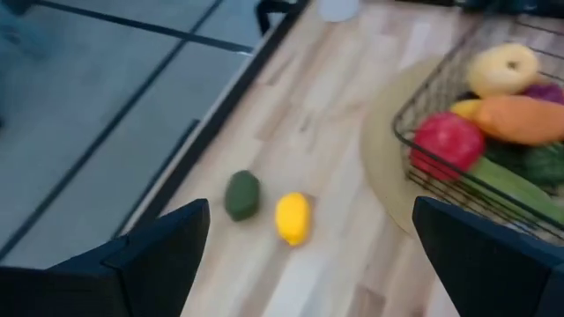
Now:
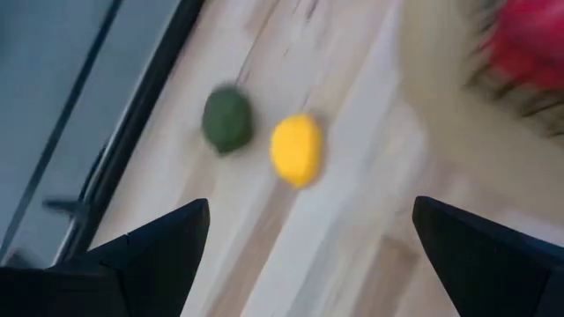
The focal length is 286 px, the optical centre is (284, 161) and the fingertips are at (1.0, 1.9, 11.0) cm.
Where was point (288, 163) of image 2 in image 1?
[287, 224]
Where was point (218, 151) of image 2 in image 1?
[233, 218]
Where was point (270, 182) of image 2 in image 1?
[272, 244]
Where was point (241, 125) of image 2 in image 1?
[253, 199]
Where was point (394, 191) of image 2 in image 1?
[363, 251]
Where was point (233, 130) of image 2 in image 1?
[247, 202]
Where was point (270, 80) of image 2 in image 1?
[274, 171]
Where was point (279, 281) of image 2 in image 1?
out of view
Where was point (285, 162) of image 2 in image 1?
[285, 224]
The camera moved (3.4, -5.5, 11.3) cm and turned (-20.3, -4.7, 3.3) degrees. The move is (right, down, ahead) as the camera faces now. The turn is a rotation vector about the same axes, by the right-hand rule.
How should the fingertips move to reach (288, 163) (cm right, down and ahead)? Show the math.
In image 1: (287, 224)
Lens distortion: small
Without the rotation = (287, 224) rotated by (20.3, 4.7, -3.3) degrees = (311, 121)
Shift in y = 121 - 163 = -42 px
Pixels from centre = 121 - 161 = -40 px
Depth = (focal length × move down - pixels from centre × move ahead) / shift = (286 × (-5.5) - (-40) × 11.3) / (-42) = (-1573 - (-452)) / (-42) = -1121 / (-42) = 26.7 cm
Right of the camera = (x - centre x) × depth / focal length = (288 - 284) × 26.7 / 286 = 0.4 cm
Down from the camera = (y - centre y) × depth / focal length = (163 - 161) × 26.7 / 286 = 0.2 cm
From the fingertips = (right, down, depth) - fingertips = (0.4, 0.2, 26.7) - (1.0, 1.9, 11.0) = (-0.6, -1.7, 15.7) cm
Between the fingers? no
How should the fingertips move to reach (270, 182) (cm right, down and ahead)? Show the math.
In image 1: (272, 244)
Lens distortion: small
Without the rotation = (272, 244) rotated by (20.3, 4.7, -3.3) degrees = (297, 140)
Shift in y = 140 - 182 = -42 px
Pixels from centre = 140 - 161 = -21 px
Depth = (focal length × move down - pixels from centre × move ahead) / shift = (286 × (-5.5) - (-21) × 11.3) / (-42) = (-1573 - (-237.3)) / (-42) = -1335.7 / (-42) = 31.8 cm
Right of the camera = (x - centre x) × depth / focal length = (270 - 284) × 31.8 / 286 = -1.6 cm
Down from the camera = (y - centre y) × depth / focal length = (182 - 161) × 31.8 / 286 = 2.3 cm
From the fingertips = (right, down, depth) - fingertips = (-1.6, 2.3, 31.8) - (1.0, 1.9, 11.0) = (-2.6, 0.4, 20.8) cm
Between the fingers? no
